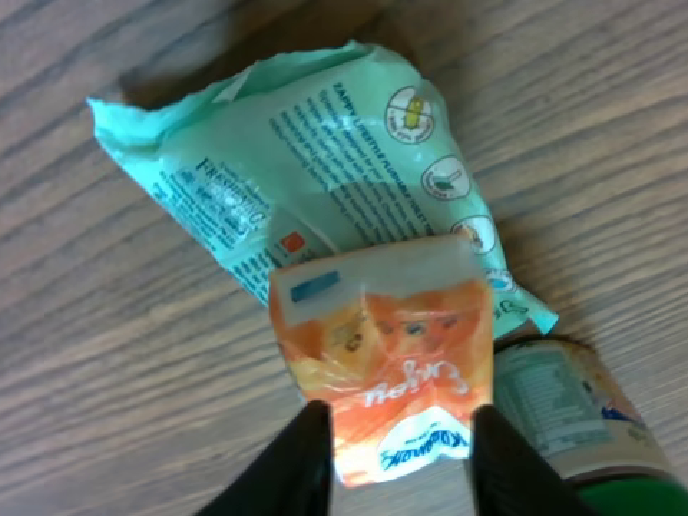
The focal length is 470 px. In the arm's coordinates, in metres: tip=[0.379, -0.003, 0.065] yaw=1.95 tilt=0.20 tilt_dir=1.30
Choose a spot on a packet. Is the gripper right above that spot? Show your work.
Packet: pixel (380, 308)
Spot straight below the gripper: (392, 353)
Error right in the picture ≈ -0.003 m
Error up in the picture ≈ 0.012 m
Picture right, in the arm's axes = (cos(yaw), sin(yaw)) = (cos(1.95), sin(1.95)) = (-0.370, 0.929)
Picture up, in the arm's axes = (-sin(yaw), cos(yaw)) = (-0.929, -0.370)
Move = error right · picture right + error up · picture up = -0.003 · (-0.370, 0.929) + 0.012 · (-0.929, -0.370) = (-0.010, -0.007) m
New position = tip + move = (0.379, -0.003) + (-0.010, -0.007) = (0.369, -0.010) m
Length of the move = √((-0.010)² + (-0.007)²) = 0.012 m
Lined up (within 0.02 m)? 0.012 < 0.02, so yes
